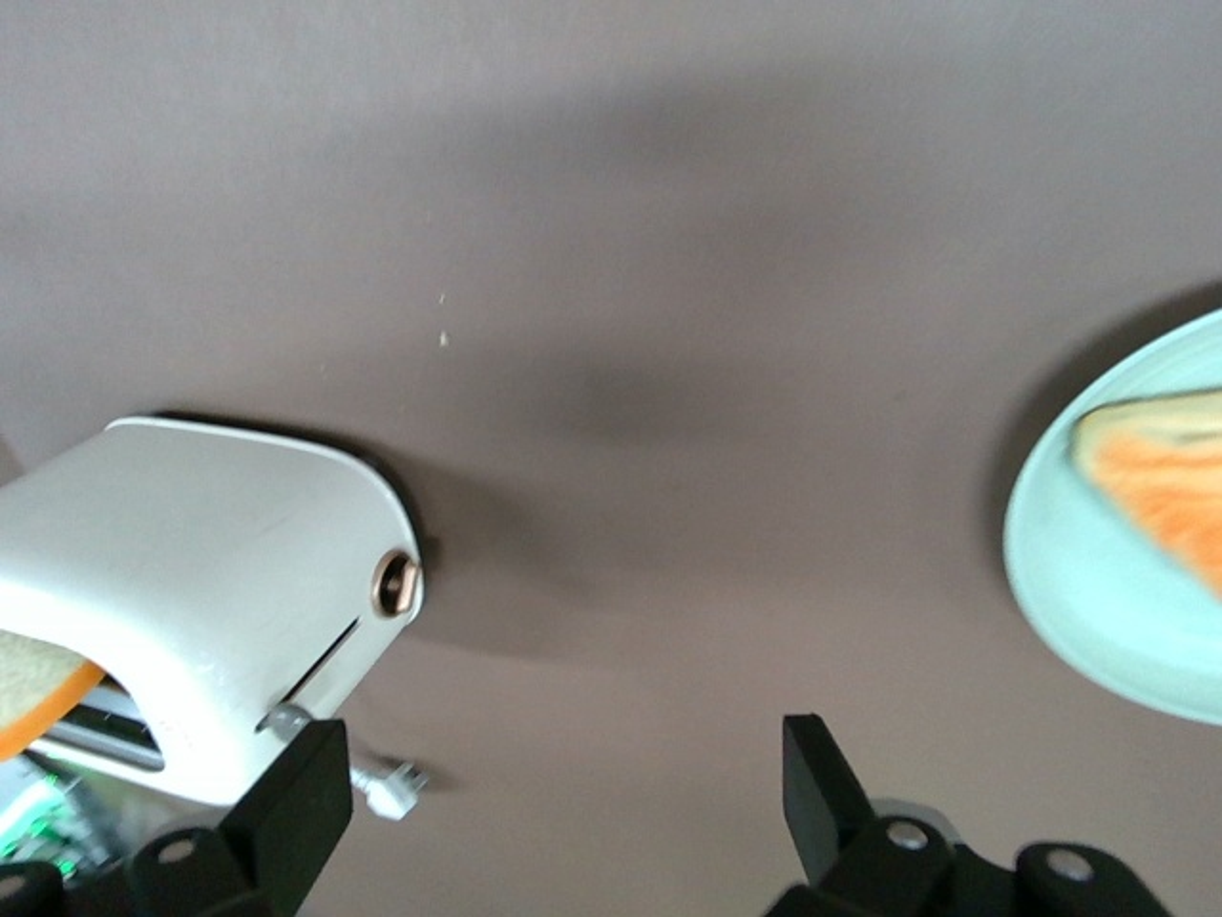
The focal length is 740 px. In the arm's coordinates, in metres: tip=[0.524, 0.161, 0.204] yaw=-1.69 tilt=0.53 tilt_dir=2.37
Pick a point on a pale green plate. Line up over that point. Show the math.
Pale green plate: at (1117, 610)
Where the gripper would land: (755, 348)
Offset right in the picture ≈ 0.168 m
Offset up in the picture ≈ -0.100 m
Picture right, in the arm's axes = (cos(yaw), sin(yaw)) = (cos(-1.69), sin(-1.69)) = (-0.119, -0.993)
Picture up, in the arm's axes = (-sin(yaw), cos(yaw)) = (0.993, -0.119)
Move = offset right × picture right + offset up × picture up = 0.168 × (-0.119, -0.993) + (-0.100) × (0.993, -0.119) = (-0.119, -0.155) m
Goal = tip + move = (0.524, 0.161) + (-0.119, -0.155) = (0.405, 0.006) m
Length of the move = √((-0.119)² + (-0.155)²) = 0.195 m
Lined up before the move (within 0.02 m)? 0.195 ≥ 0.02, so no
